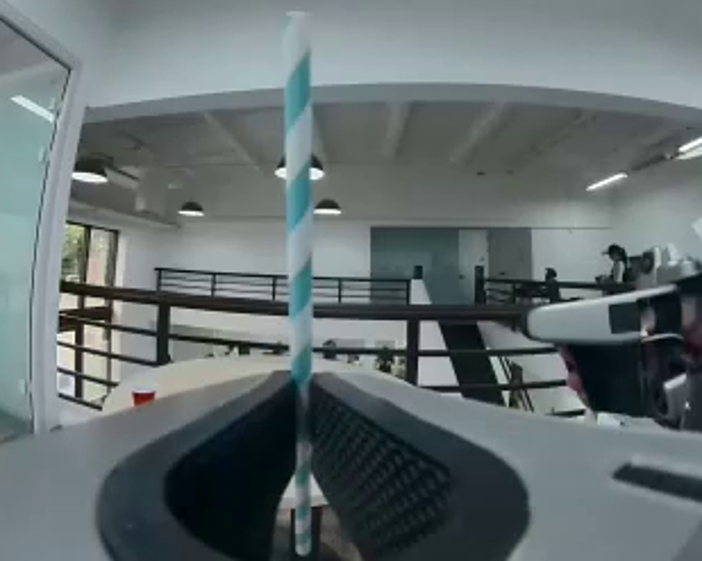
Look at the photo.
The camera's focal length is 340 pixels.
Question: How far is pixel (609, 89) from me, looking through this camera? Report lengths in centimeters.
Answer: 162.3 centimeters

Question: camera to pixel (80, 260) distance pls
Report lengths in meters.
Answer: 5.592 meters

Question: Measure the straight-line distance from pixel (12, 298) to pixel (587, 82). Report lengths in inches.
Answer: 143.2 inches

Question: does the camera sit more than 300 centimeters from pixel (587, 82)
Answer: no

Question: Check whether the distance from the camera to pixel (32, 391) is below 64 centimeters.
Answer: no

